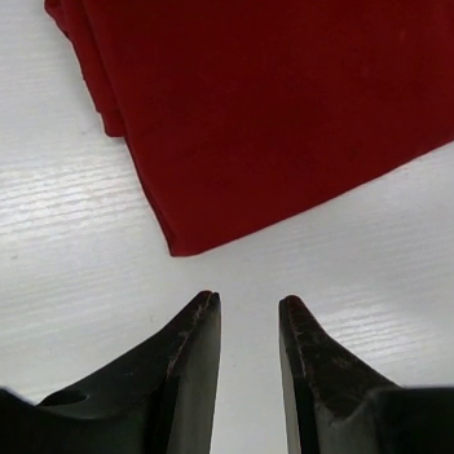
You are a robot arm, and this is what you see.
can u tell if the red cloth near x=282, y=66 is left or right of gripper
(A) left
(B) right
B

What's the camera's distance to the red cloth near x=282, y=66?
(A) 6 cm
(B) 13 cm
(C) 28 cm
C

